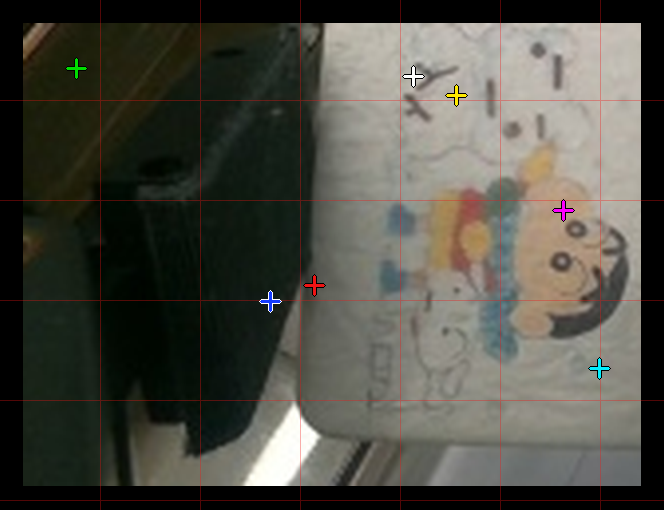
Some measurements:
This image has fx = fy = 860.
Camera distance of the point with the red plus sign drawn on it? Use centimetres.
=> 9.7
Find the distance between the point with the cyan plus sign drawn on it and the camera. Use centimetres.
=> 8.9
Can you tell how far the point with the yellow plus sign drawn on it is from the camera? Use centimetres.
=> 9.5
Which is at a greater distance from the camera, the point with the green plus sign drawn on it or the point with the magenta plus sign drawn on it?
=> point with the green plus sign drawn on it
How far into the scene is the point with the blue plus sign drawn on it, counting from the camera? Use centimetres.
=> 8.9
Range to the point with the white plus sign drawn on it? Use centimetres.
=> 9.6
